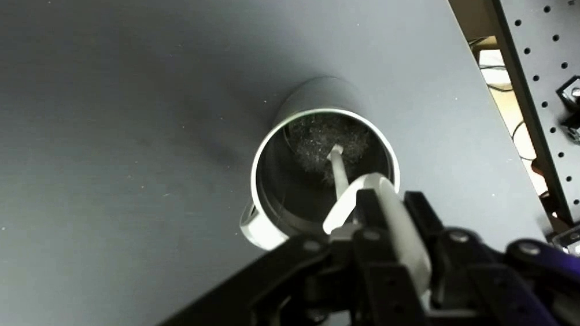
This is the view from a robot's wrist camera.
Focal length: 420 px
is the brush located at (x=409, y=245) closer than 30 cm to the camera
Return JSON.
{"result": true}
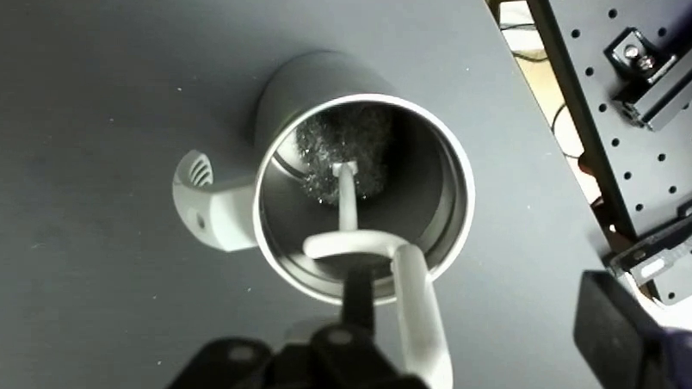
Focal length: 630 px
is point (x=607, y=20) closer than 100 cm to the camera
Return JSON.
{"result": true}
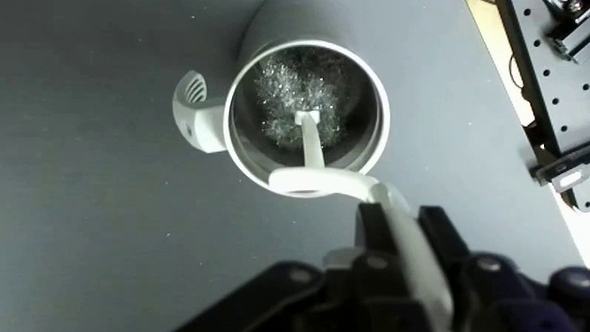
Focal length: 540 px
is point (x=422, y=136) closer than 31 cm to the camera
Return JSON.
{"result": false}
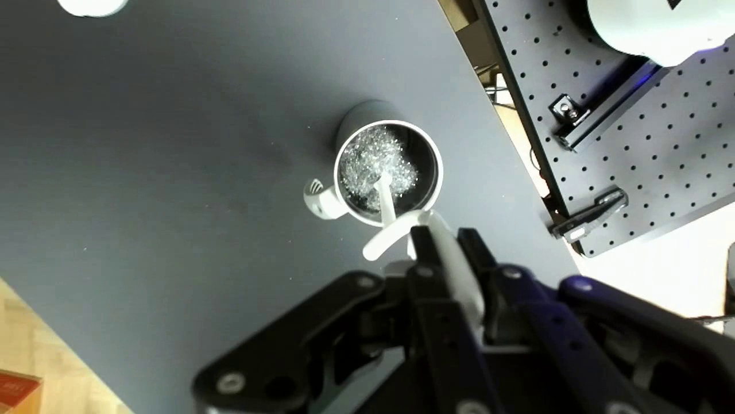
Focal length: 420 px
is point (x=301, y=333) closer than 20 cm to the camera
Return JSON.
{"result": true}
